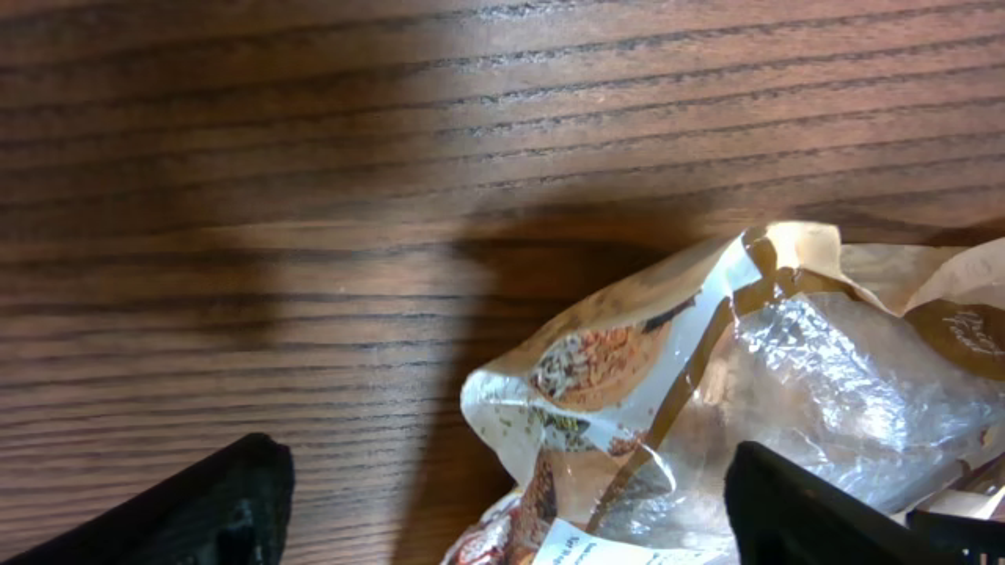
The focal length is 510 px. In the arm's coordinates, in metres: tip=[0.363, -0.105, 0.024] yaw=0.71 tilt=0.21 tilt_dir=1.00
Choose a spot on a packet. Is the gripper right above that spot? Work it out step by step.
Packet: pixel (796, 342)
Going straight down, the gripper lands at: (474, 370)
Offset right in the picture ≈ 0.071 m
Offset up in the picture ≈ 0.012 m
Picture right, in the arm's axes = (cos(yaw), sin(yaw)) = (cos(0.71), sin(0.71)) = (0.758, 0.652)
Picture up, in the arm's axes = (-sin(yaw), cos(yaw)) = (-0.652, 0.758)
Move = offset right × picture right + offset up × picture up = 0.071 × (0.758, 0.652) + 0.012 × (-0.652, 0.758) = (0.046, 0.055) m
Goal = tip + move = (0.363, -0.105) + (0.046, 0.055) = (0.409, -0.050) m
Distance to move = √(0.046² + 0.055²) = 0.072 m
Lined up (within 0.02 m)? 0.072 ≥ 0.02, so no
